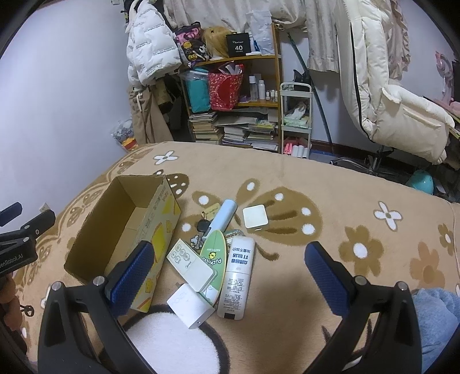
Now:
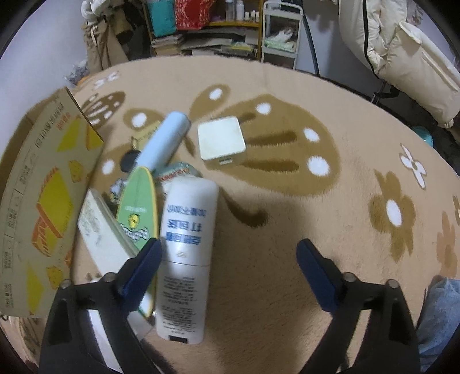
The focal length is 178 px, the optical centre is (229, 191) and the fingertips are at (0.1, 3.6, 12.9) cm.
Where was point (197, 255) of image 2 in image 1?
[245, 269]
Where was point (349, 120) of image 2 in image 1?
[335, 195]
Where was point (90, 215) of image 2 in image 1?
[181, 251]
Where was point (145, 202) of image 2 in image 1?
[220, 246]
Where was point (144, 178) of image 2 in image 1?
[219, 235]
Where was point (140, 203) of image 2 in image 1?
[216, 247]
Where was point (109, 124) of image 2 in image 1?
[182, 199]
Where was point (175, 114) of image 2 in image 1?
[229, 200]
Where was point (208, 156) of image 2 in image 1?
[249, 226]
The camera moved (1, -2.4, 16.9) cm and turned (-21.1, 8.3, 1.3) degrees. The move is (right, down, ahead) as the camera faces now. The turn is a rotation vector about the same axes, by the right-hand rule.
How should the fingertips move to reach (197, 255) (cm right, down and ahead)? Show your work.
In image 1: (245, 269)
Lens distortion: too large to triangulate
Depth ≈ 11.7 cm
Right of the camera ≈ -2.2 cm
Down from the camera ≈ 4.5 cm
From the fingertips = (right, down, depth) - fingertips = (-2.2, 4.5, 11.7) - (0.1, 3.6, 12.9) = (-2.3, 0.9, -1.2) cm
Would closing now pinch that exact spot? maybe
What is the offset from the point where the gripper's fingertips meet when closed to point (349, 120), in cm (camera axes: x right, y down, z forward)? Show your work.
In image 1: (335, 195)
Lens distortion: too large to triangulate
Depth ≈ 21.8 cm
Right of the camera ≈ 19.1 cm
Down from the camera ≈ -11.3 cm
From the fingertips = (right, down, depth) - fingertips = (19.1, -11.3, 21.8) - (0.1, 3.6, 12.9) = (19.0, -14.9, 8.9) cm
Would closing now pinch that exact spot? no
